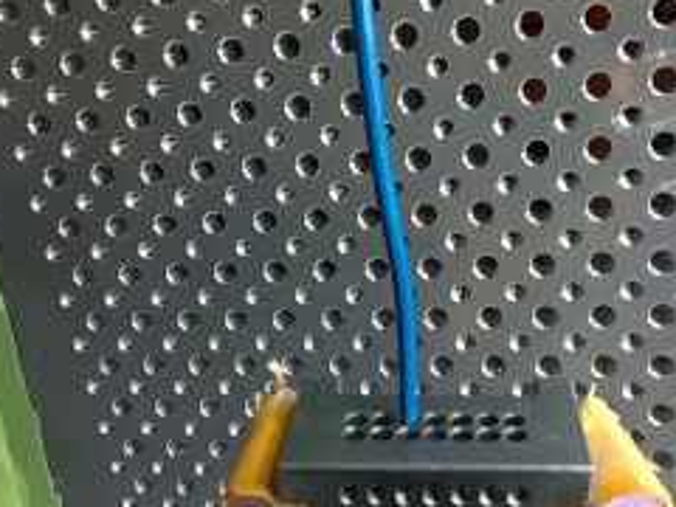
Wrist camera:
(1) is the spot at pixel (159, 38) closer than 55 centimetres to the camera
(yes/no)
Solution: yes
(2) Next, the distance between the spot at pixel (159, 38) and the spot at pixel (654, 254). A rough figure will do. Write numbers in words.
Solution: eighteen centimetres
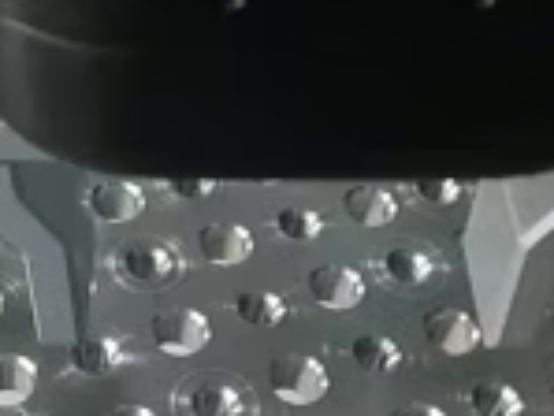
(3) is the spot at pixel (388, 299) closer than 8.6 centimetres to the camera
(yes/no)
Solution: no
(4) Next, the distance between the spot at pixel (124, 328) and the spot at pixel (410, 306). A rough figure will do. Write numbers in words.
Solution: five centimetres
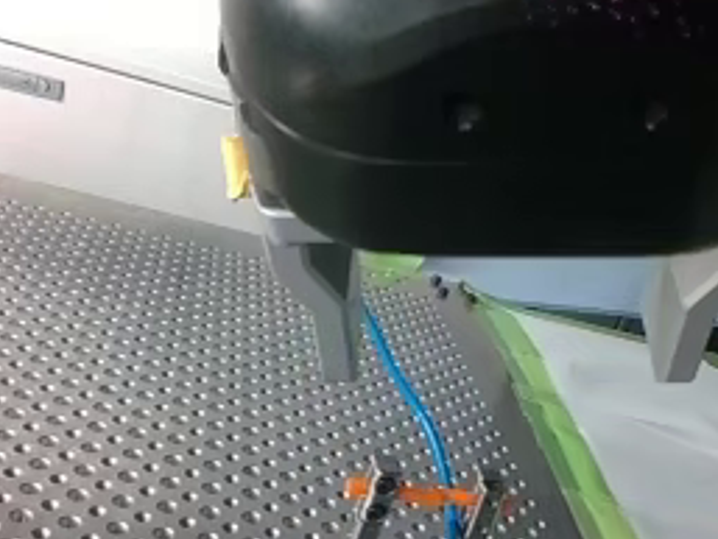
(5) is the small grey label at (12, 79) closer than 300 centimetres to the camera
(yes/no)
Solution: yes
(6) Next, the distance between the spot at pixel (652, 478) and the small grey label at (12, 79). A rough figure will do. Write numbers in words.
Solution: ninety-two centimetres
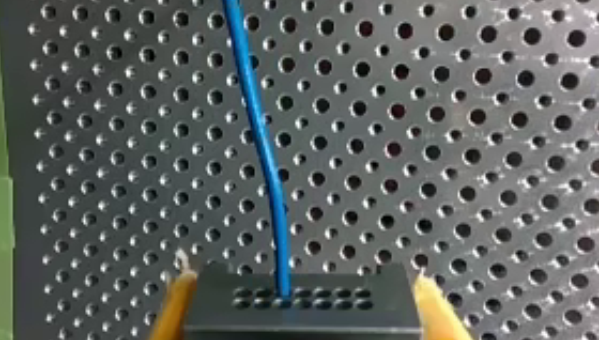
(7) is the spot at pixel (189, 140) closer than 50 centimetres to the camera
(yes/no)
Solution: yes
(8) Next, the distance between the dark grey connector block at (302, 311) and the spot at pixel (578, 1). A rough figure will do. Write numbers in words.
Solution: twenty-six centimetres
